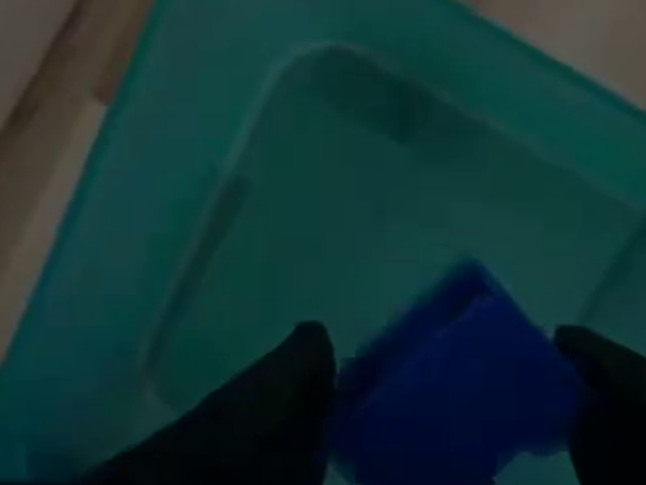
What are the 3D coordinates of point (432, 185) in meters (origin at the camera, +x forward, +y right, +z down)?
(0.165, 0.029, -0.015)

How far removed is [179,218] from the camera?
17.2 cm

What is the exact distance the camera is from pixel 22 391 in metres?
0.184

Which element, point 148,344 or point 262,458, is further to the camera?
point 148,344

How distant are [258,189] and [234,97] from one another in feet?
0.079

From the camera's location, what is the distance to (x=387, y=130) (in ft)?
0.535

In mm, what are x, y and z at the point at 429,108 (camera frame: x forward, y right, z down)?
(161, 27, -34)

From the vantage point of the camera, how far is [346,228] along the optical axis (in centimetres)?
16.9

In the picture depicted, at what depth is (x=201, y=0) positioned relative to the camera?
0.161 m

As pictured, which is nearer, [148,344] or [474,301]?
[474,301]

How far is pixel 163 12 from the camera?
16.2 cm

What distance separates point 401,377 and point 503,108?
9.9cm

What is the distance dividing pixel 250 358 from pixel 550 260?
0.282ft

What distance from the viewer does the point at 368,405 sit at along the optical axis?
8.5 cm

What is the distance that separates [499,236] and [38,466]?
0.470ft

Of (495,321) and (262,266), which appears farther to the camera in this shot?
(262,266)

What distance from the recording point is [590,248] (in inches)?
6.48
